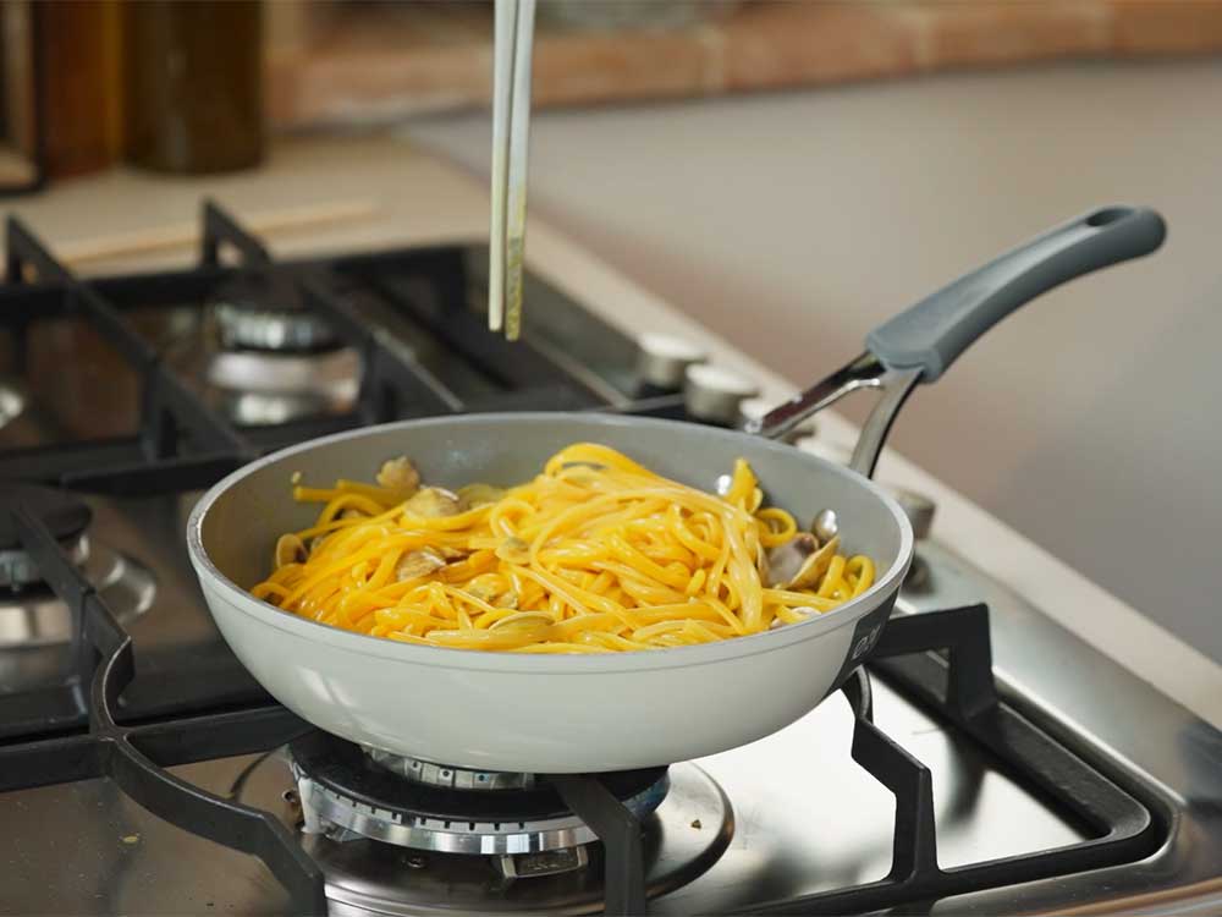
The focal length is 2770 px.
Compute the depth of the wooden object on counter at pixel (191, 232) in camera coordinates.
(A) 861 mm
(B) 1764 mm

(B)

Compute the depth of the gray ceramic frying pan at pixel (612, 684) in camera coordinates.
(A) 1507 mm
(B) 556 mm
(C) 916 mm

(C)

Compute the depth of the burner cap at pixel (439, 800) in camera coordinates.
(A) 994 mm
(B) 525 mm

(A)

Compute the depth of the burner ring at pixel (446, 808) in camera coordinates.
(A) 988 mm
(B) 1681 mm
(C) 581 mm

(A)

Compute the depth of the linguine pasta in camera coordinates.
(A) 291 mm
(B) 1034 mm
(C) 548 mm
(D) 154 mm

(B)

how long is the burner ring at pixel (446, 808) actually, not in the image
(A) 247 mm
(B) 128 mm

(B)

